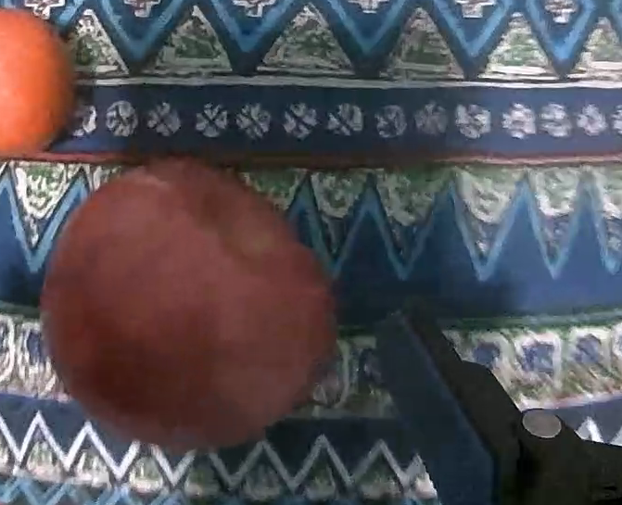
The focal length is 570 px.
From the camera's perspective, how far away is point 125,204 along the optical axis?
4.63 inches

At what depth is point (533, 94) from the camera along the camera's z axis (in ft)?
0.584

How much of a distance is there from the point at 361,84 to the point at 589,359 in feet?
0.390

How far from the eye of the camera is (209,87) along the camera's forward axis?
0.562 feet

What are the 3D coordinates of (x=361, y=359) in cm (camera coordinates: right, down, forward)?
(1.6, 3.3, 17.8)

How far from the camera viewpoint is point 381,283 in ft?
0.587

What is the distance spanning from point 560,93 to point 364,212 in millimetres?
80

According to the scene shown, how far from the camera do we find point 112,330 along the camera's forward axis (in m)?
0.110

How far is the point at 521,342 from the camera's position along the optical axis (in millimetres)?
178

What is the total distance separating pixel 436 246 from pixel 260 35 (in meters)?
0.087

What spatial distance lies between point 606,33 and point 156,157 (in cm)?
16.3

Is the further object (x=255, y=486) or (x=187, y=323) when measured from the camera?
(x=255, y=486)

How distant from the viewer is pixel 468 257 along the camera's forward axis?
0.180m

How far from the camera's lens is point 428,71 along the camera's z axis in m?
0.177

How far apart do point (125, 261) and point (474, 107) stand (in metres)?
0.123

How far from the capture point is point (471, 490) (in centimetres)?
8.2

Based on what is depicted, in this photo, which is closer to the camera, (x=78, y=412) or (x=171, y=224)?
(x=171, y=224)

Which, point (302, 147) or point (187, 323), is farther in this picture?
point (302, 147)

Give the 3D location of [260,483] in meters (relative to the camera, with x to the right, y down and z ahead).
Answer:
(-0.013, 0.074, 0.174)

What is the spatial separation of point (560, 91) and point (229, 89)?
113mm

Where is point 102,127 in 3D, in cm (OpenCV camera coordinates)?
(-6.6, -3.9, 16.9)
